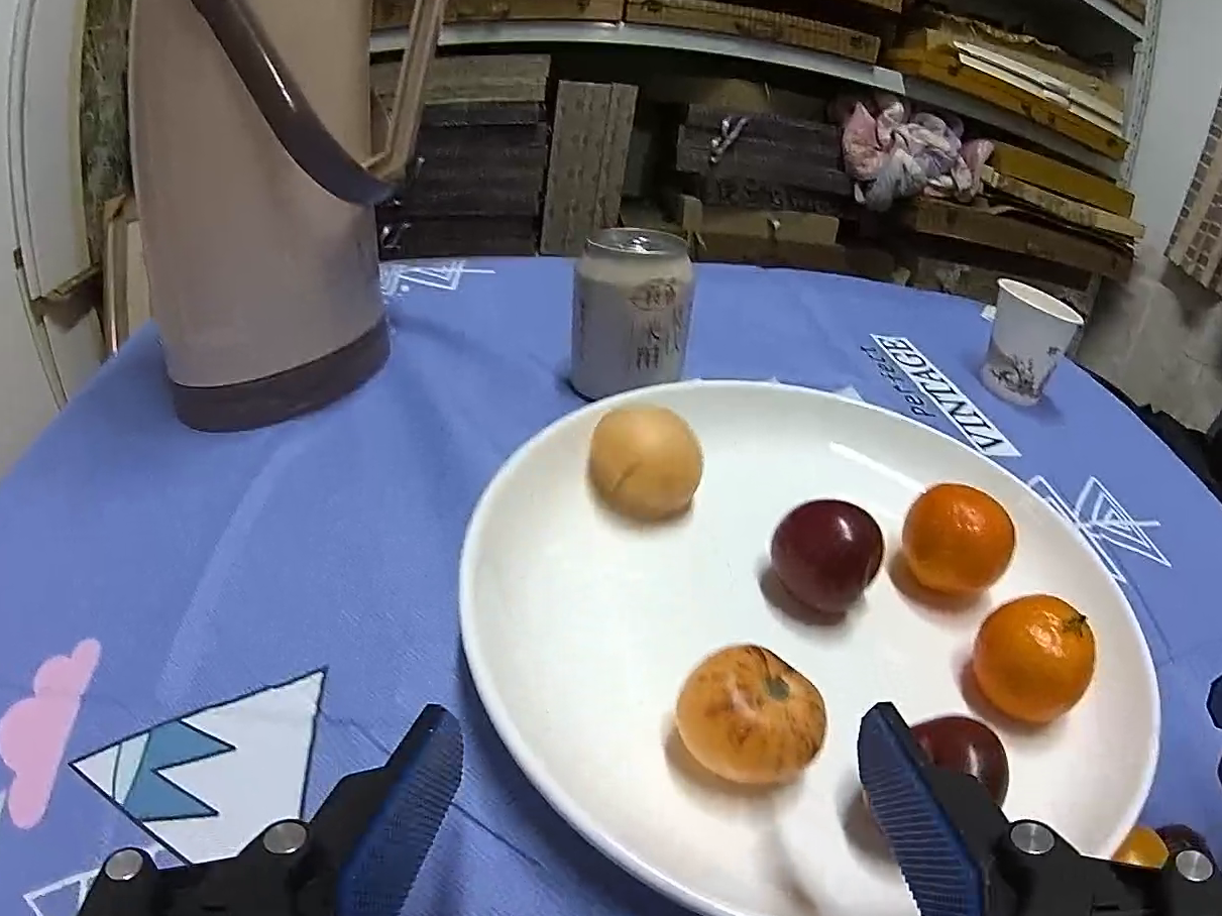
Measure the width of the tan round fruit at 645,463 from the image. 4.5cm.
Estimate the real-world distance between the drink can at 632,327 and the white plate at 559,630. 17.4cm.
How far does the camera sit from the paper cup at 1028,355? 39.2cm.
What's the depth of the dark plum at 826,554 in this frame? 20.4cm.
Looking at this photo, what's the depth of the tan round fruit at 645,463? 23.6cm.
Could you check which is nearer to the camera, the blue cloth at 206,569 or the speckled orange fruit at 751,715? The speckled orange fruit.
